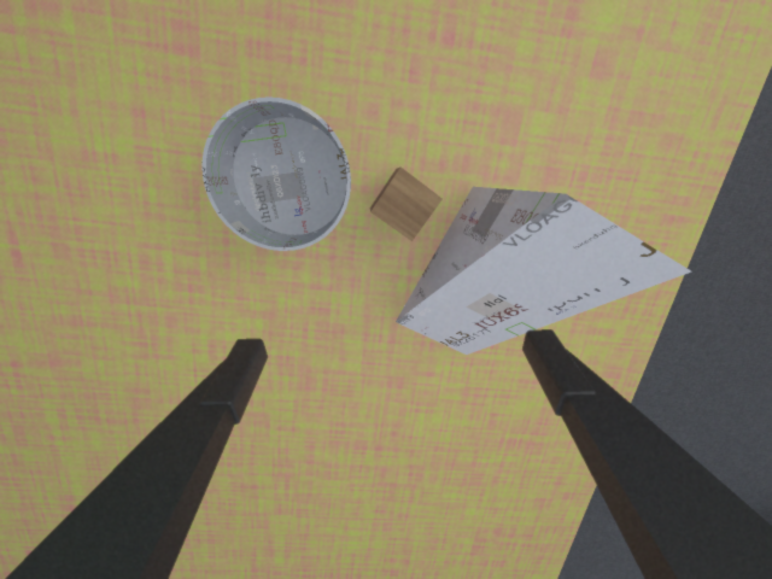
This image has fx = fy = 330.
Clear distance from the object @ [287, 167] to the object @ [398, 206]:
1.6 centimeters
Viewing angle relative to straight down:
19°
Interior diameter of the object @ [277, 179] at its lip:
8.3 centimeters
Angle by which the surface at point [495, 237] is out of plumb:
0°
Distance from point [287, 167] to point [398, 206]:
8.4 centimeters
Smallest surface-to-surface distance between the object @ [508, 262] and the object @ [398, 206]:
2.3 centimeters
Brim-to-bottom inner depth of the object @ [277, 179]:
3.6 centimeters
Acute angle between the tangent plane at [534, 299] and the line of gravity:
45°
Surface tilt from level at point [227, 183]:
85°
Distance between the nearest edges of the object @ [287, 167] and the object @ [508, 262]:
7.7 centimeters
